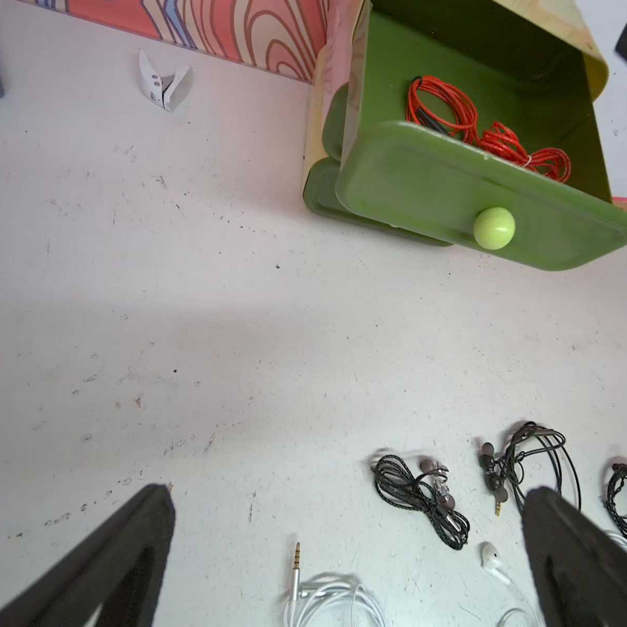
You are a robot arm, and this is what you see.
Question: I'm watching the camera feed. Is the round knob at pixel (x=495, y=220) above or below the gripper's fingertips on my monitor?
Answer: above

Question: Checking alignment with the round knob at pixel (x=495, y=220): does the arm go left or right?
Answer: right

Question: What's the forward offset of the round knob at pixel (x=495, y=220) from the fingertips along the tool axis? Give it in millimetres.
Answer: 144

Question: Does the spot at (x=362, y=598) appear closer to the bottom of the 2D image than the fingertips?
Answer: yes

